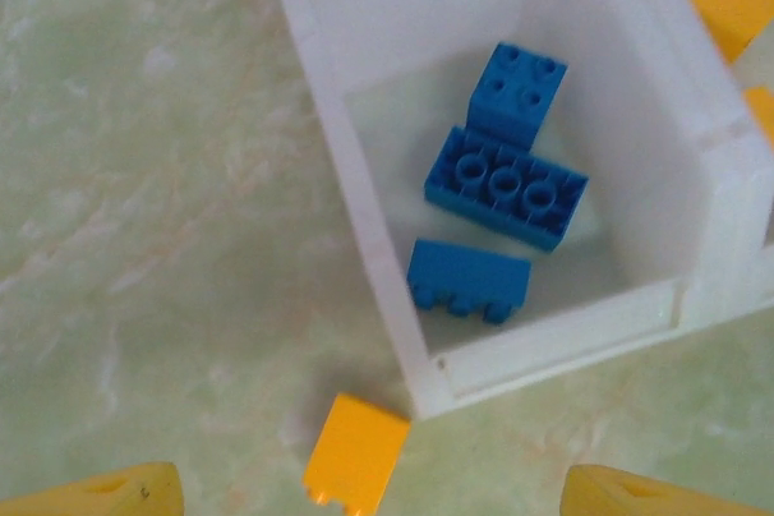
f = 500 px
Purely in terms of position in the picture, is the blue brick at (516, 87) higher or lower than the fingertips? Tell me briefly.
The blue brick at (516, 87) is higher in the picture.
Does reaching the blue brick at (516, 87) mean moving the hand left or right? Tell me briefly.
Right, judging by the image.
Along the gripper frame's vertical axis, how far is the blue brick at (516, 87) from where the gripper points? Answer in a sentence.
The TCP, moving up or down in the gripper's own frame to center on the blue brick at (516, 87), needs to go 4.8 centimeters up.
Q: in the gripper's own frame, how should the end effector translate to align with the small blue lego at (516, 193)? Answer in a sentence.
Correction is 6.2 centimeters to the right and 0.7 centimeters up.
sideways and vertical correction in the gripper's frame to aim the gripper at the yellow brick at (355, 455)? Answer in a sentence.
Aligning the claw with the yellow brick at (355, 455) in the end effector's frame takes 0.6 centimeters to the left and 7.6 centimeters down.
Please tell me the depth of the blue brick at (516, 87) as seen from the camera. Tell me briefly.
Maybe 21.2 centimeters.
